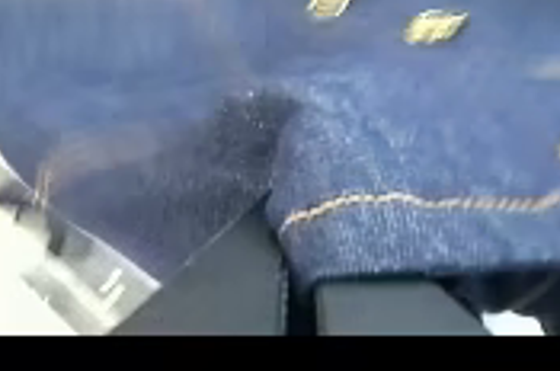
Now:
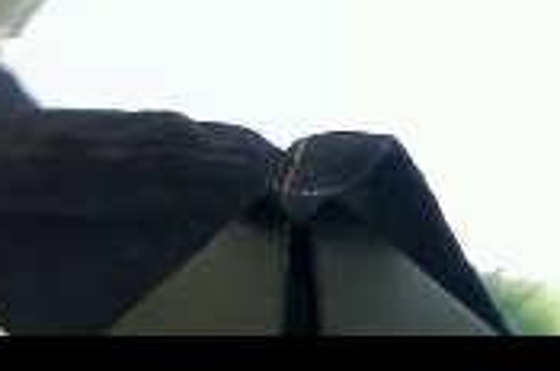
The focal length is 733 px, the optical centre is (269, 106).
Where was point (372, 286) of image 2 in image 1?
on the gripper
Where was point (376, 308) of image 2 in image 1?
on the gripper
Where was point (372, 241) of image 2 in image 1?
on the gripper
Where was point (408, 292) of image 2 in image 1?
on the gripper
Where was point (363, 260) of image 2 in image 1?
on the gripper
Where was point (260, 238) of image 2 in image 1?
on the gripper
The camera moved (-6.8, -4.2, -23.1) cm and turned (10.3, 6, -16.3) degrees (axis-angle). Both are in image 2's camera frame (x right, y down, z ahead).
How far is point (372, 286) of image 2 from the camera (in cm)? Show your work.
In image 1: it moves with the camera, so can't triangulate
Depth: about 11.4 cm
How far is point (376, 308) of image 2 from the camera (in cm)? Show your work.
In image 1: it moves with the camera, so can't triangulate
Depth: about 10.7 cm
